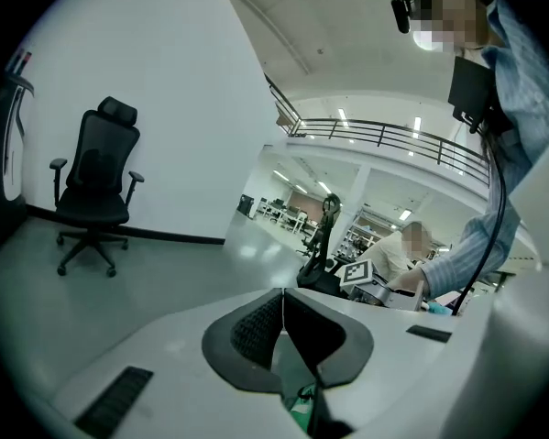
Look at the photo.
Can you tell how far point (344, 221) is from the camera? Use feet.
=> 8.8 ft from the camera.
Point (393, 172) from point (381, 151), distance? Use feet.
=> Straight line: 1.8 ft.
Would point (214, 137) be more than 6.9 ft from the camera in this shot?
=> Nope
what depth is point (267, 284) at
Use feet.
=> Estimated at 5.3 ft.
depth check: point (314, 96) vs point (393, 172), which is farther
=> The farther one is point (314, 96).
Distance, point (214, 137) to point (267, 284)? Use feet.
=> It's about 6.0 ft.
